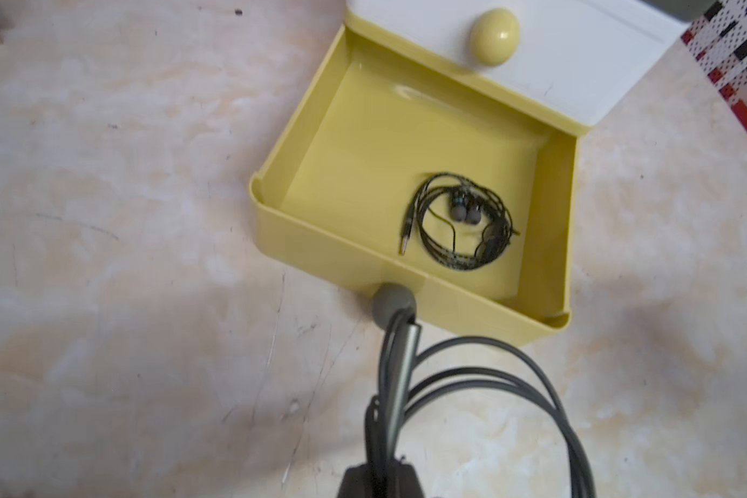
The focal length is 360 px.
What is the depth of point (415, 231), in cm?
27.9
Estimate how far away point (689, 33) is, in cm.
57.4
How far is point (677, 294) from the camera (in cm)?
32.9
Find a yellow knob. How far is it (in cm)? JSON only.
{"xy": [495, 29], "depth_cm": 21.1}
